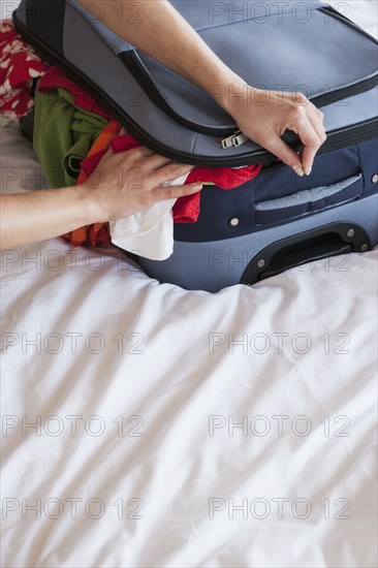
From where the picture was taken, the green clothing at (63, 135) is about 2.09 metres away.
